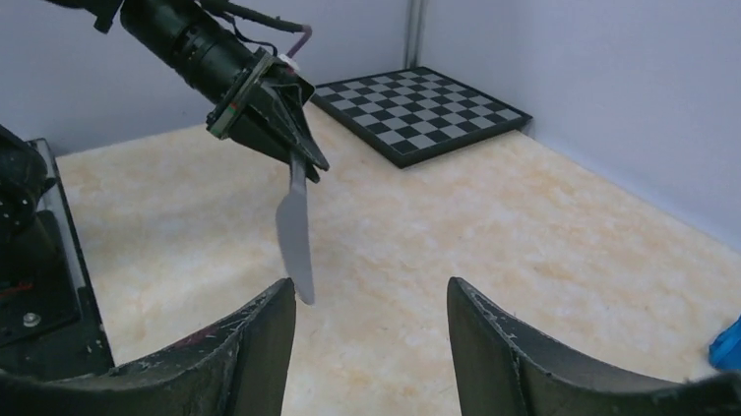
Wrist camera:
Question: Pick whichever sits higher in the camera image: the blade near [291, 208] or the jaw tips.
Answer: the blade near [291, 208]

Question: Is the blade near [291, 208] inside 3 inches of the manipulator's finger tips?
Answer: no

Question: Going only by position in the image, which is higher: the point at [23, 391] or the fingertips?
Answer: the fingertips

